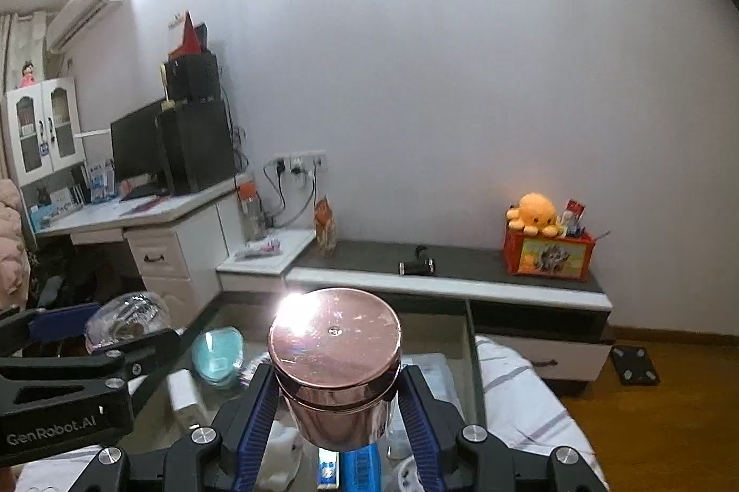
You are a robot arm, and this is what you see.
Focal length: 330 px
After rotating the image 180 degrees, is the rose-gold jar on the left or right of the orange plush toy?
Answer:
right
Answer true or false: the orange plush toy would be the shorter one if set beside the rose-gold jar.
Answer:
false
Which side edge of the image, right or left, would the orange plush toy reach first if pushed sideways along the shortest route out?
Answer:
right
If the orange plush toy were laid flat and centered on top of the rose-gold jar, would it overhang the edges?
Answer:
yes
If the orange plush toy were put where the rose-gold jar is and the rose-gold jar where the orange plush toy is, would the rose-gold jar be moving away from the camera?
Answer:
yes
